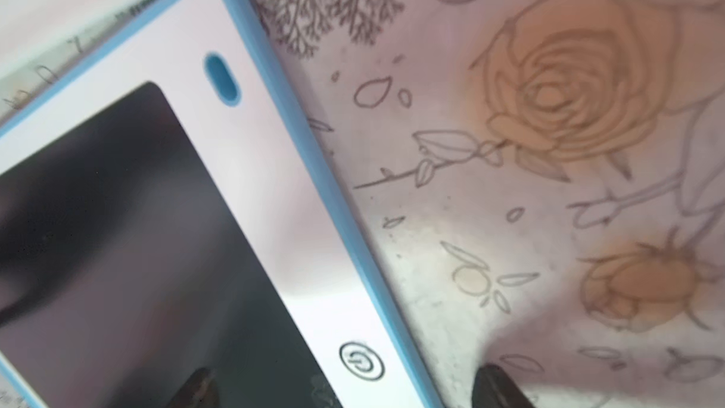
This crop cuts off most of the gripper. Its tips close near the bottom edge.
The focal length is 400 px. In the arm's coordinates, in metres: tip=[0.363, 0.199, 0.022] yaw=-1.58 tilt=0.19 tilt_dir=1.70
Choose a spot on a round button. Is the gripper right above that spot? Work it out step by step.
Round button: pixel (362, 361)
Spot straight below the gripper: (354, 360)
Offset right in the picture ≈ 0.002 m
Offset up in the picture ≈ 0.000 m
Picture right, in the arm's axes = (cos(yaw), sin(yaw)) = (cos(-1.58), sin(-1.58)) = (-0.009, -1.000)
Picture up, in the arm's axes = (-sin(yaw), cos(yaw)) = (1.000, -0.009)
Move = offset right × picture right + offset up × picture up = 0.002 × (-0.009, -1.000) + 0.000 × (1.000, -0.009) = (0.000, -0.002) m
Goal = tip + move = (0.363, 0.199) + (0.000, -0.002) = (0.363, 0.197) m
Length of the move = √(0.000² + (-0.002)²) = 0.002 m
Lined up (within 0.02 m)? 0.002 < 0.02, so yes
